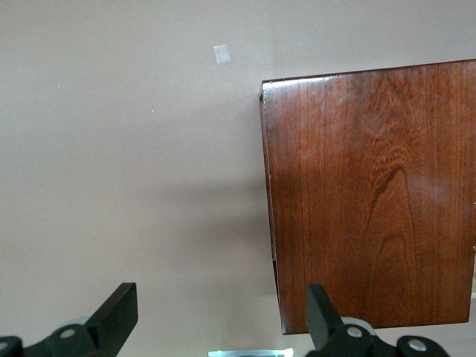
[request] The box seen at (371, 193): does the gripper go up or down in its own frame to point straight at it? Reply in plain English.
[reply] In the gripper's own frame, pointing straight at the box seen at (371, 193) requires the gripper to move up.
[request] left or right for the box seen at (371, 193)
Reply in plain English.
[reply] Compared with the jaws, the box seen at (371, 193) is off to the right.
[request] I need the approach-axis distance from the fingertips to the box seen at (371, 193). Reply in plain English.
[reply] For the fingertips to be even with the box seen at (371, 193), the arm must advance 19.4 cm.
